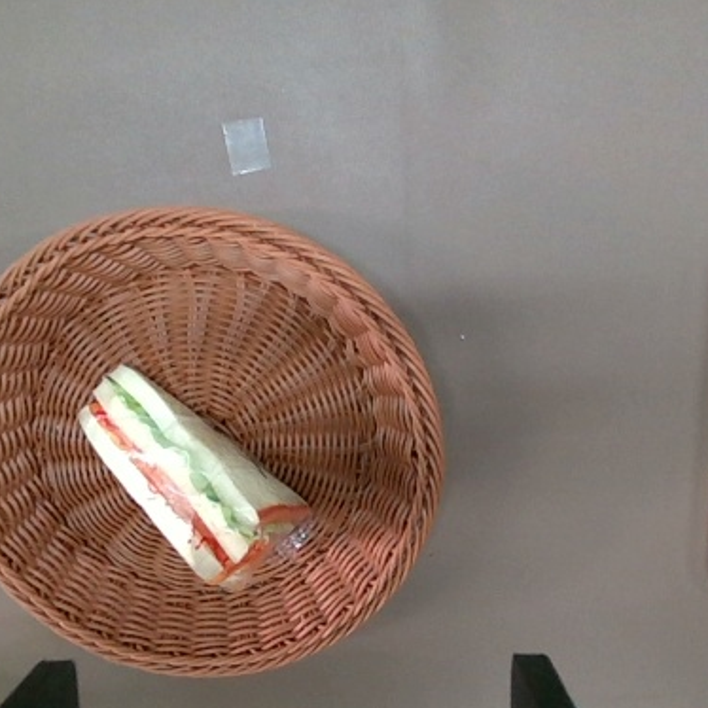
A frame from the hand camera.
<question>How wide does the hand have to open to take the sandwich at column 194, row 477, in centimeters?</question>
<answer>around 6.3 cm</answer>
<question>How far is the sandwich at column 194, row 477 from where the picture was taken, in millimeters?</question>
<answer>around 389 mm</answer>
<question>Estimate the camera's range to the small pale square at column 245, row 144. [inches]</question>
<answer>around 17.4 in</answer>
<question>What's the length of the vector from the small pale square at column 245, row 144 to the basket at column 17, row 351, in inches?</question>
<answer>around 7.2 in</answer>
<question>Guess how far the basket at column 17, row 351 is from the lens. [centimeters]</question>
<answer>around 43.6 cm</answer>
